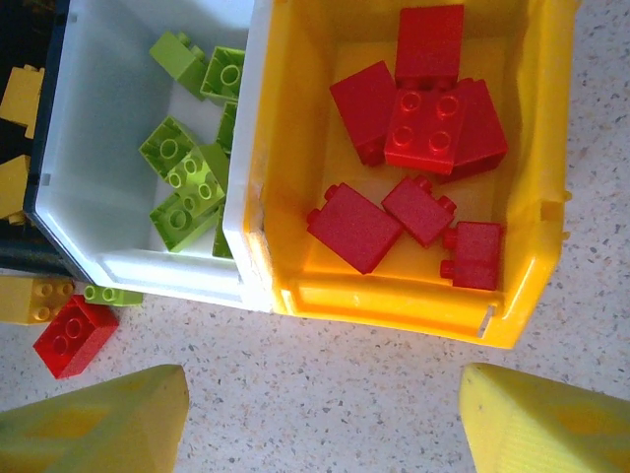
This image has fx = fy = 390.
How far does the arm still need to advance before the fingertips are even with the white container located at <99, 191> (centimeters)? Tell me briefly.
14.0 cm along the approach axis.
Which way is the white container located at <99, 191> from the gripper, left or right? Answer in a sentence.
Pretty sure it's left.
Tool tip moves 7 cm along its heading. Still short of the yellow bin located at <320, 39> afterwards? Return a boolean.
True
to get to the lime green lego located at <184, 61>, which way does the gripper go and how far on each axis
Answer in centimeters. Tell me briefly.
Should be 8.4 cm left, 6.7 cm up and 19.2 cm forward.
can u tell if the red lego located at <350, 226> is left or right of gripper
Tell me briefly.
Going by the photo, right.
